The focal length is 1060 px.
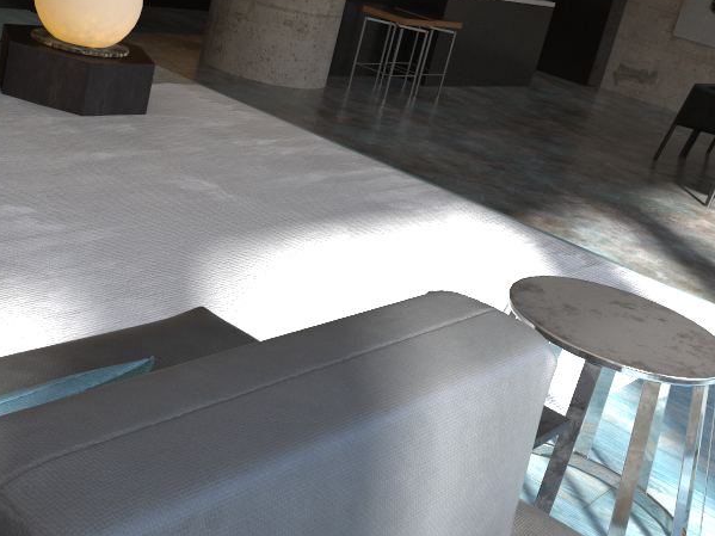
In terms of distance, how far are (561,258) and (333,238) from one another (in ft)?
3.25

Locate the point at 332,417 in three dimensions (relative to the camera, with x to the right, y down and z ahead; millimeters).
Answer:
(-24, 143, 1031)

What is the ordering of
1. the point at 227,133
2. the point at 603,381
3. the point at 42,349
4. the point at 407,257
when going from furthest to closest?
the point at 227,133
the point at 407,257
the point at 603,381
the point at 42,349

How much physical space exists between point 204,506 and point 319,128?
6.52 metres

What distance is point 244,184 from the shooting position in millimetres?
4003

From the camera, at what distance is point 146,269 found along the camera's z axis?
3.01 metres

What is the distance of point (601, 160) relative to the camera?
866cm

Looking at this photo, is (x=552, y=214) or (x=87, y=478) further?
(x=552, y=214)

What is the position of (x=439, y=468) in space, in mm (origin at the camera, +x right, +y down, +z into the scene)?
(87, 213, 1147)

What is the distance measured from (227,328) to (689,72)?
11685mm

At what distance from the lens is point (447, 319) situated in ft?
4.35

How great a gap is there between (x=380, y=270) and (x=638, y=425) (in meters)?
1.62

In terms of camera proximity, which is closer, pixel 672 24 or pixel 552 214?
pixel 552 214

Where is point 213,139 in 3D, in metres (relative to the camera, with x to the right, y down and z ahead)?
(-0.62, -0.55, 4.51)

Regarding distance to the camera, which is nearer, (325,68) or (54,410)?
(54,410)

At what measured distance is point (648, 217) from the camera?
717cm

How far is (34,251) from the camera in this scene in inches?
116

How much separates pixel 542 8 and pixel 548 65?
1.98m

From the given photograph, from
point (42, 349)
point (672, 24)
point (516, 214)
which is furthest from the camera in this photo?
point (672, 24)

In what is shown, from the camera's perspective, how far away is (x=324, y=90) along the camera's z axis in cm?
861

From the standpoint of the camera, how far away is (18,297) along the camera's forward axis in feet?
8.68

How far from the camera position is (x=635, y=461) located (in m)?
1.96

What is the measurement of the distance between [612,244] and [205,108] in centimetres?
266
